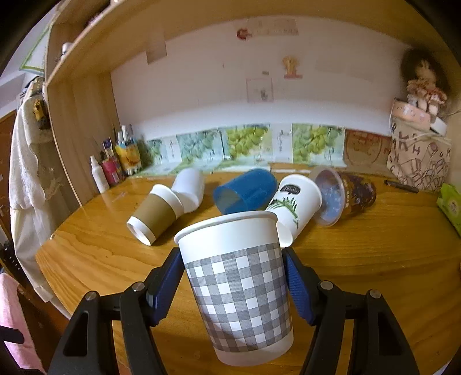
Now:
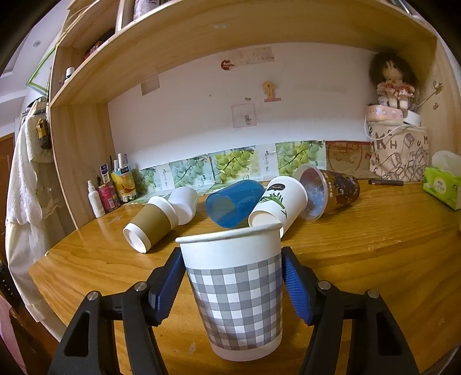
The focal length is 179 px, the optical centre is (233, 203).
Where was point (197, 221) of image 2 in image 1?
[204, 209]
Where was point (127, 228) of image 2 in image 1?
[130, 222]
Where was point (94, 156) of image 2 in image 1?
[97, 129]
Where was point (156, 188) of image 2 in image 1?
[162, 160]
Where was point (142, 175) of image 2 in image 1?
[148, 147]
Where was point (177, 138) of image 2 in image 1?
[185, 110]
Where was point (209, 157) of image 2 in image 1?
[219, 131]
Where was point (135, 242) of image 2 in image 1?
[139, 234]
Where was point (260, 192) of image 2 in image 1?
[273, 188]
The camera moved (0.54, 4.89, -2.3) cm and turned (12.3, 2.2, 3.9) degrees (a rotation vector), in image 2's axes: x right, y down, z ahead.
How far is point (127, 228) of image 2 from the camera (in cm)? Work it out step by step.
In image 1: (130, 222)
Lens distortion: too large to triangulate
Depth by eye ≈ 23.9 cm
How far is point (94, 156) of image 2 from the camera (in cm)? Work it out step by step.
In image 1: (97, 129)
Lens distortion: too large to triangulate
Depth by eye ≈ 50.2 cm
